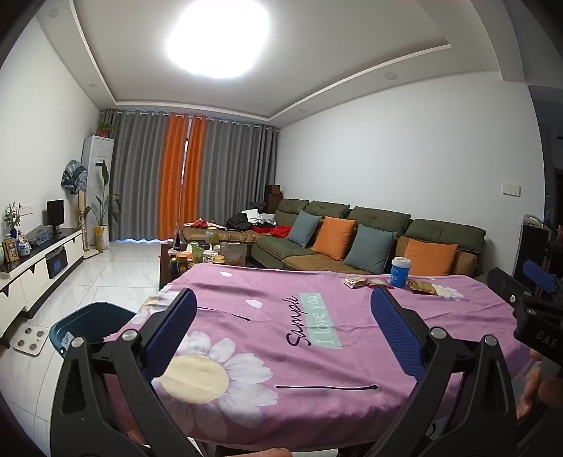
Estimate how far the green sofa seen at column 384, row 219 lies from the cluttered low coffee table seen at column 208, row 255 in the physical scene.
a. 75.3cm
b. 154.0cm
b
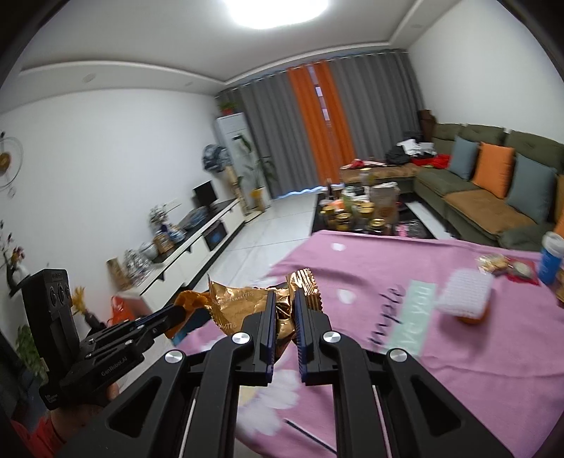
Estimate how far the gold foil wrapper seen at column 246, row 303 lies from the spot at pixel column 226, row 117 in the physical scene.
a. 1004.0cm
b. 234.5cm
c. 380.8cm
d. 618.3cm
c
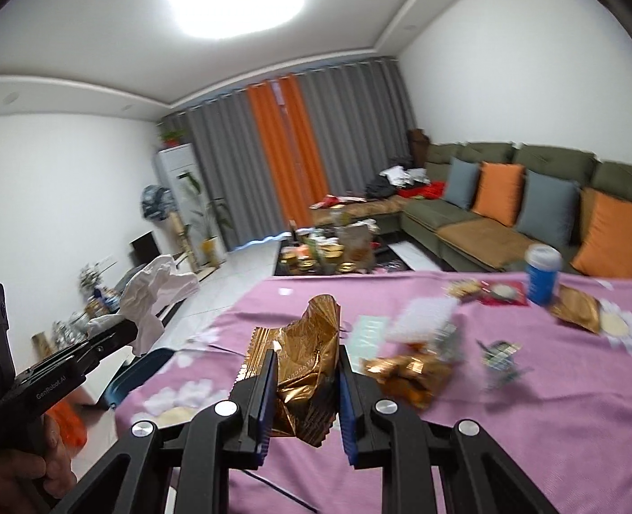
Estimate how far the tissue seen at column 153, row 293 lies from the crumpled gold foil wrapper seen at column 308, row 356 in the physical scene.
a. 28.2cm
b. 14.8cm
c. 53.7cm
b
